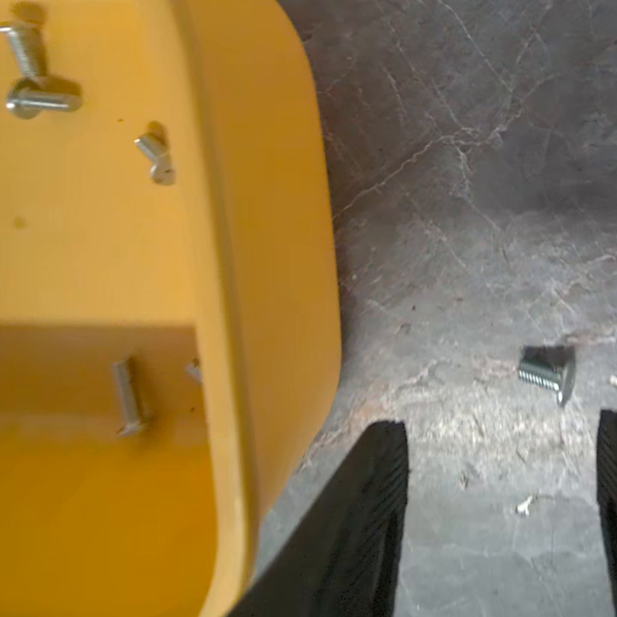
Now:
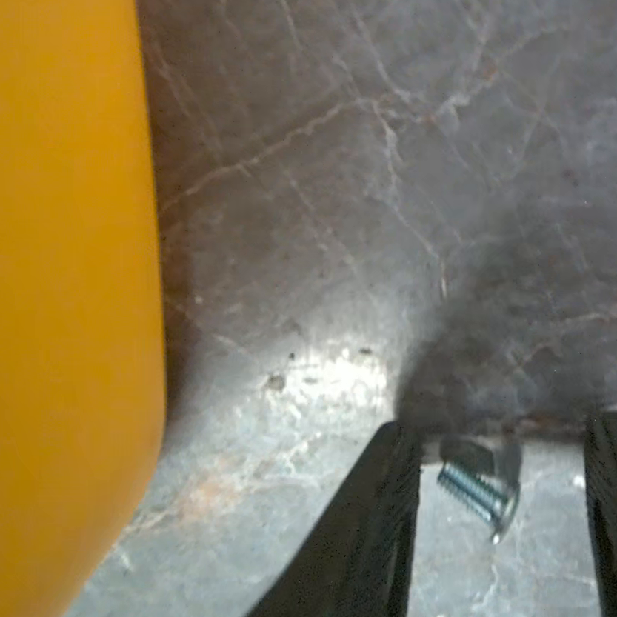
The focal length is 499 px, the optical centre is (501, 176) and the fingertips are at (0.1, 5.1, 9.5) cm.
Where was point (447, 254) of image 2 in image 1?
[505, 227]
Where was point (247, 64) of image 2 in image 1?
[375, 125]
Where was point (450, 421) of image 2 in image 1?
[519, 343]
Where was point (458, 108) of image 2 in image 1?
[501, 133]
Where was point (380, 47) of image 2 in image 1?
[451, 104]
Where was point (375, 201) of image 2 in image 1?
[457, 198]
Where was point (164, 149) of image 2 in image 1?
[331, 183]
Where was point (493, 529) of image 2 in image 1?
[561, 415]
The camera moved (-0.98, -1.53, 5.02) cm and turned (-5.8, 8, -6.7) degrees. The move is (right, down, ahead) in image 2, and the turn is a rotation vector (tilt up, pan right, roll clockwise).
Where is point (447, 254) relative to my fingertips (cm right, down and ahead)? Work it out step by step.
Same point in image 1: (505, 227)
Lens distortion: small
Corrected for the turn = (505, 227) rotated by (5.8, -8, 6.7) degrees = (432, 173)
Disparity in y = 173 - 254 = -81 px
Pixels from centre = 173 - 176 = -3 px
Depth = (focal length * move down - pixels from centre * move ahead) / disparity = (499 * (-1.53) - (-3) * 5.02) / (-81) = (-763.47 - (-15.06)) / (-81) = -748.41 / (-81) = 9.2 cm
Right of the camera = (x - centre x) * depth / focal length = (447 - 501) * 9.2 / 499 = -1.0 cm
Down from the camera = (y - centre y) * depth / focal length = (254 - 176) * 9.2 / 499 = 1.4 cm
From the fingertips = (right, down, depth) - fingertips = (-1.0, 1.4, 9.2) - (0.1, 5.1, 9.5) = (-1.1, -3.7, -0.3) cm
Would the fingertips close on that exact spot? no
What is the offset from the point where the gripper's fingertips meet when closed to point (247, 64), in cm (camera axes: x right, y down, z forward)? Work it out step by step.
Same point in image 1: (375, 125)
Lens distortion: small
Corrected for the turn = (375, 125) rotated by (5.8, -8, 6.7) degrees = (305, 50)
Disparity in x = 305 - 247 = 58 px
Pixels from centre = 305 - 501 = -196 px
Depth = (focal length * move right - pixels from centre * move ahead) / disparity = (499 * (-0.98) - (-196) * 5.02) / 58 = (-489.02 - (-983.92)) / 58 = 494.9 / 58 = 8.5 cm
Right of the camera = (x - centre x) * depth / focal length = (247 - 501) * 8.5 / 499 = -4.3 cm
Down from the camera = (y - centre y) * depth / focal length = (64 - 176) * 8.5 / 499 = -1.9 cm
From the fingertips = (right, down, depth) - fingertips = (-4.3, -1.9, 8.5) - (0.1, 5.1, 9.5) = (-4.4, -7.0, -1.0) cm
Would the fingertips close on that exact spot? no
